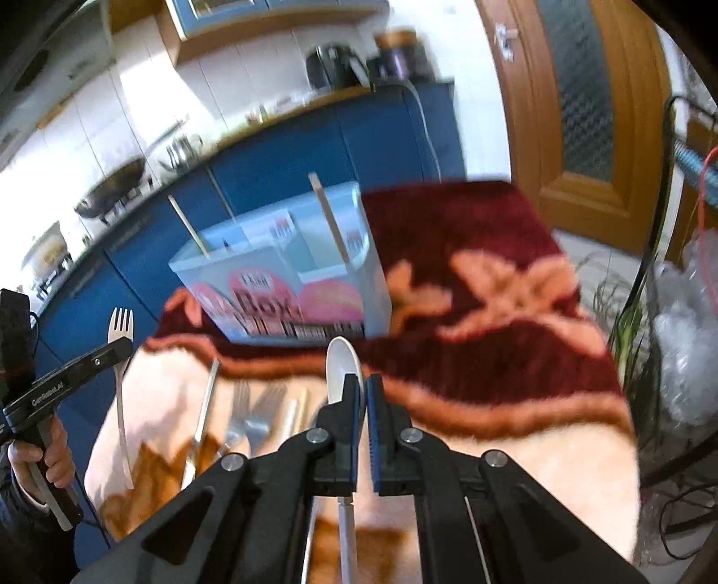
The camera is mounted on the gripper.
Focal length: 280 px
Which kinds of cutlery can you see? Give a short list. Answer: Forks and a spoon
What's the length of the vector from the spot at (470,214) to the point at (204,404) in millimetres? Answer: 371
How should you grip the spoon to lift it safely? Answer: Gently, around the handle
Tell me how far it is between the plush red-and-peach blanket at (493,359) and the blue utensil box at (278,279). Report lengths in millimetres. Answer: 165
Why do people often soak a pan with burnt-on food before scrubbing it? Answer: To loosen the stuck food
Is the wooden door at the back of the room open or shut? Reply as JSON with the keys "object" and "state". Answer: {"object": "wooden door", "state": "shut"}
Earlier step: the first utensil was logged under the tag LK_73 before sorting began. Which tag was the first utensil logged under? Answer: The first utensil was logged under the tag LK_73.
Which lies at a shorter distance from the camera: the point at (204,404) or the blue utensil box at (278,279)? Answer: blue utensil box
